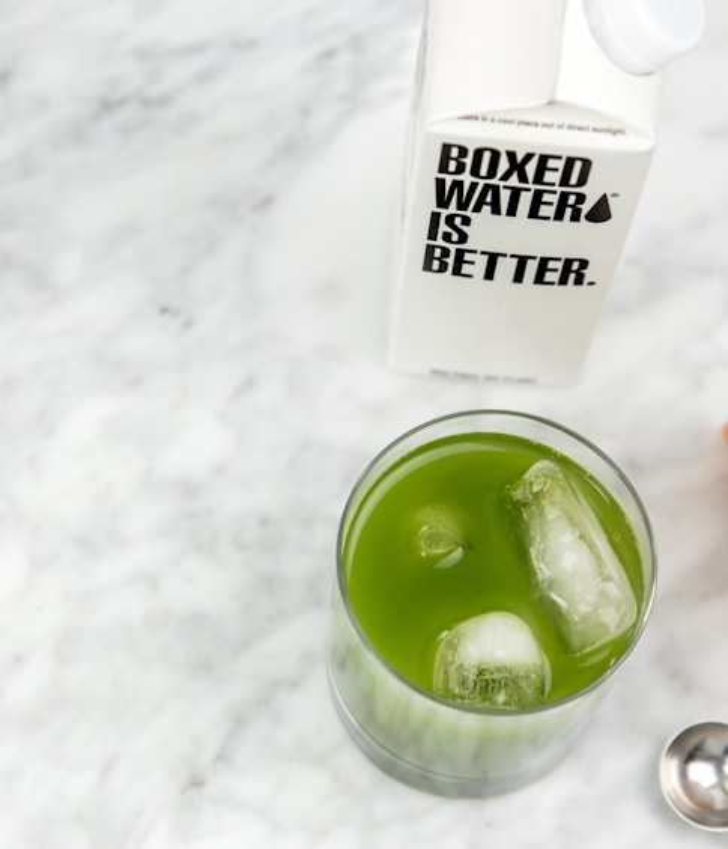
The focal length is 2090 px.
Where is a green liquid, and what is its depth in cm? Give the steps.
Position in the image: (482, 563)
Endpoints: (346, 533), (641, 587)
Size in pixels = √((641 − 346)² + (587 − 533)²) = 300 px
True size ≈ 8.7 cm
Distance = focal length × true size / size in pixels = 2090 × 8.7 / 300 = 60.6 cm
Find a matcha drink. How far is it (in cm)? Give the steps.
Position in the image: (483, 598)
Endpoints: (426, 788), (537, 417)
Size in pixels = √((537 − 426)² + (788 − 417)²) = 387 px
True size ≈ 11.1 cm
Distance = focal length × true size / size in pixels = 2090 × 11.1 / 387 = 59.9 cm
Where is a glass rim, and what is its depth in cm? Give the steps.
Position in the image: (474, 706)
Endpoints: (384, 447), (612, 673)
Size in pixels = √((612 − 384)² + (673 − 447)²) = 321 px
True size ≈ 8.6 cm
Distance = focal length × true size / size in pixels = 2090 × 8.6 / 321 = 56.0 cm
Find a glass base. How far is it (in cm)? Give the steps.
Position in the image: (430, 777)
Endpoints: (334, 705), (530, 783)
Size in pixels = √((530 − 334)² + (783 − 705)²) = 211 px
True size ≈ 6.3 cm
Distance = focal length × true size / size in pixels = 2090 × 6.3 / 211 = 62.4 cm
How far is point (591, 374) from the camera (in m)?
0.685
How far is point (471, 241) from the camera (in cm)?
61.2
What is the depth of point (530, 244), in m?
0.611
